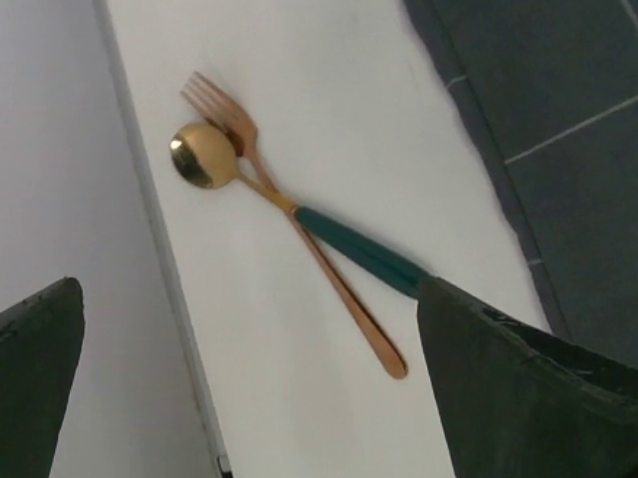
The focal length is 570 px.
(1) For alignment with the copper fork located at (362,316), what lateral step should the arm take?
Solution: 58 millimeters right.
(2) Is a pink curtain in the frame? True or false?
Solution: False.
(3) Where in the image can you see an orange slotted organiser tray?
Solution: I'd need a view that shows the orange slotted organiser tray, and this one doesn't.
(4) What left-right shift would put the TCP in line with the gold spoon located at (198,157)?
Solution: 32 millimeters left.
